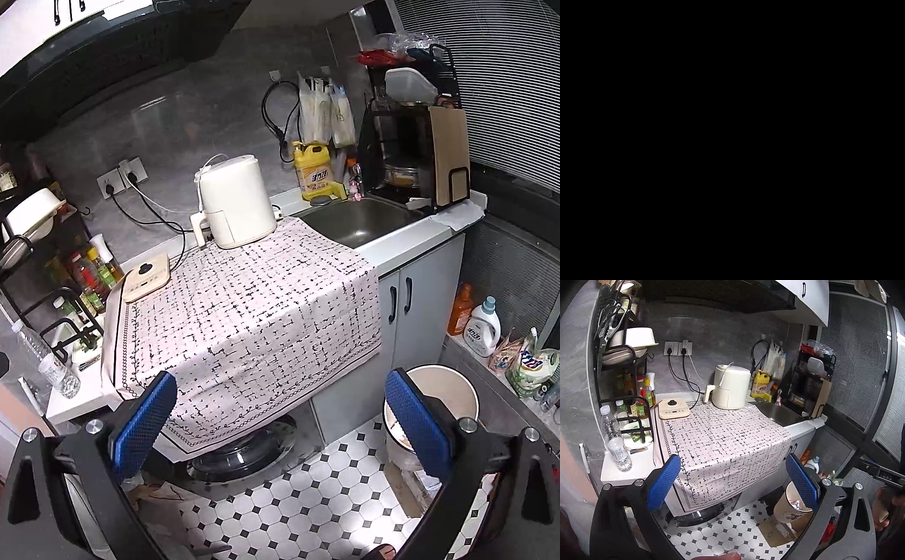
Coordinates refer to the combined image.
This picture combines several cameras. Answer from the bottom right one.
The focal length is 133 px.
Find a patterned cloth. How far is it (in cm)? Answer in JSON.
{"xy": [723, 439], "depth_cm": 57.4}
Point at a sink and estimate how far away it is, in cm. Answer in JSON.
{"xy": [777, 413], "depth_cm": 110.6}
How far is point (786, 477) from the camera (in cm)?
122.0
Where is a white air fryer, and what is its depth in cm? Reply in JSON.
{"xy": [730, 387], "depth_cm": 74.9}
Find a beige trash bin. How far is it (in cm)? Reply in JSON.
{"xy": [785, 506], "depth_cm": 57.2}
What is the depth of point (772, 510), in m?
1.078
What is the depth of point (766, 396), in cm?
111.3
